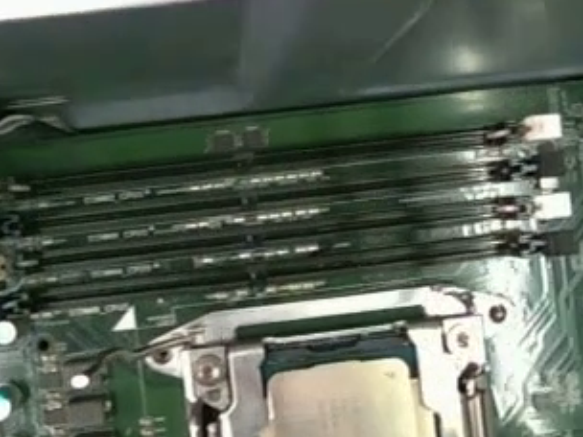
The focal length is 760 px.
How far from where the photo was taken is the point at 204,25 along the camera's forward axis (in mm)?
124

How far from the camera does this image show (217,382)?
0.204 metres

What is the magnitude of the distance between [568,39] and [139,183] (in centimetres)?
11.2

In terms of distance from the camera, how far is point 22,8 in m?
0.060

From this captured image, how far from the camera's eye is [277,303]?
8.31 inches

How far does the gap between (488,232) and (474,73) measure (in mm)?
45

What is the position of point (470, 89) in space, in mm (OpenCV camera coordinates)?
(49, -36, 212)

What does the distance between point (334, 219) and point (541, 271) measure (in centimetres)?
6.1

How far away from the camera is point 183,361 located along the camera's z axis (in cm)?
20.6

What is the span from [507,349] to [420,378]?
0.091 ft

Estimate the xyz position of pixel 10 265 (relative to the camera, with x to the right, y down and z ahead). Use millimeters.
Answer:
(-72, 12, 191)

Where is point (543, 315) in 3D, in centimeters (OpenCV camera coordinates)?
(7.1, 2.7, 22.0)

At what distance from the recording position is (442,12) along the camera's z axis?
0.128 metres

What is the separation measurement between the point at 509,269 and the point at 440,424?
0.155 ft

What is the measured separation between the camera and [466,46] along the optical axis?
16.3 centimetres

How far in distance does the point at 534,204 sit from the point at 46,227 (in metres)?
0.130

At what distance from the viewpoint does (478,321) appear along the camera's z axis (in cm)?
21.3

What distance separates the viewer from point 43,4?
2.36 inches
